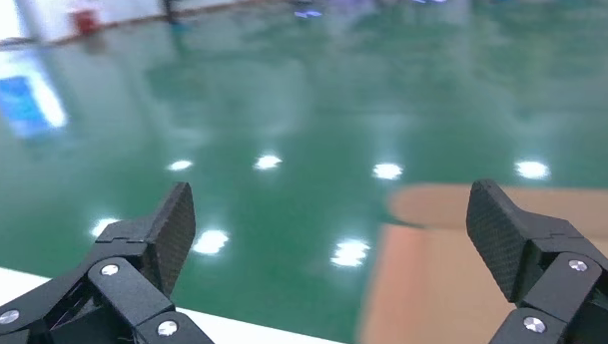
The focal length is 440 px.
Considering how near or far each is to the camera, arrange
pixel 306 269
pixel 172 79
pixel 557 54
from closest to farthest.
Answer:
pixel 306 269, pixel 557 54, pixel 172 79

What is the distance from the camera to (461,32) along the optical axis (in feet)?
11.120

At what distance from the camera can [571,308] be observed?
0.085m

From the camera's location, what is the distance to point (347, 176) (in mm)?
2045

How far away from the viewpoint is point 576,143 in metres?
1.910

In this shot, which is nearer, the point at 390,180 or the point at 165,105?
the point at 390,180

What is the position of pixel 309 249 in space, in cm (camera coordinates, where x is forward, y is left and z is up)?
(167.9, -2.3, -29.9)

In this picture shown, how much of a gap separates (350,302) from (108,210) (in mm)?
1410

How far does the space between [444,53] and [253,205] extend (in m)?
1.932

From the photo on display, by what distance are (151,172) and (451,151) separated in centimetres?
162.3

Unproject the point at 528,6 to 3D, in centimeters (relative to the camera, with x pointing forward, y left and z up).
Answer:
(363.8, -190.2, 140.4)

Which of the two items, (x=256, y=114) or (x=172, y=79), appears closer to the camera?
(x=256, y=114)

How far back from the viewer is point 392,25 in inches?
154.41

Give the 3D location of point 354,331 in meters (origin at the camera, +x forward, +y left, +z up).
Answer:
(1.334, -0.156, -0.490)

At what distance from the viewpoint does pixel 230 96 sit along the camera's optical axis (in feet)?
10.496

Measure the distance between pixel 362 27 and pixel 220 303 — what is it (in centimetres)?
317.5

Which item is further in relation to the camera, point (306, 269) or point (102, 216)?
point (102, 216)

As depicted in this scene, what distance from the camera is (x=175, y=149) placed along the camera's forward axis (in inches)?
104.73

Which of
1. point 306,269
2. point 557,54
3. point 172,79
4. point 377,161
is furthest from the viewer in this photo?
point 172,79

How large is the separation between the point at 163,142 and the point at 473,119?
6.062 ft

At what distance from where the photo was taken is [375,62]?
3204 mm

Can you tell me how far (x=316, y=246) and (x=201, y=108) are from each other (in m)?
1.788

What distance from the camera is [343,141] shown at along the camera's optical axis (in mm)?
2333
